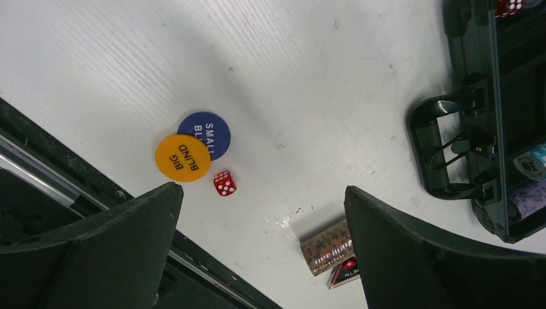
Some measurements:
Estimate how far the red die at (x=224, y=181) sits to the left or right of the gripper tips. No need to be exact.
About 4 centimeters to the left, I think.
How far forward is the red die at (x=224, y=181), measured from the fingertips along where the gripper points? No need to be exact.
Close to 7 centimeters.
